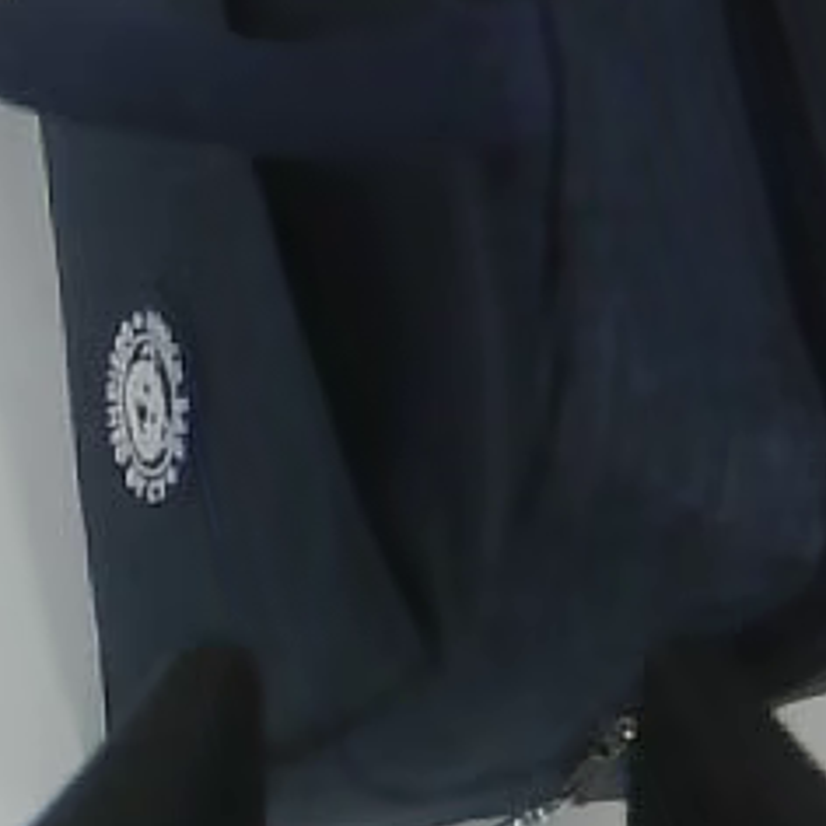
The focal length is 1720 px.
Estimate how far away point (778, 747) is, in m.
0.097
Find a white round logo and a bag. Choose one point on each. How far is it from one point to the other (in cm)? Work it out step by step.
White round logo: at (145, 358), depth ≈ 30.9 cm
Bag: at (617, 236), depth ≈ 20.7 cm
Offset across the image ≈ 7.5 cm
Depth offset = 30.9 - 20.7 = 10.2 cm
Straight-line distance = sqrt(offset across the image^2 + depth offset^2) = sqrt(7.5^2 + 10.2^2) = 12.7 cm
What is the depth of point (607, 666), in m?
0.242
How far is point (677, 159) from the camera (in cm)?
21.7
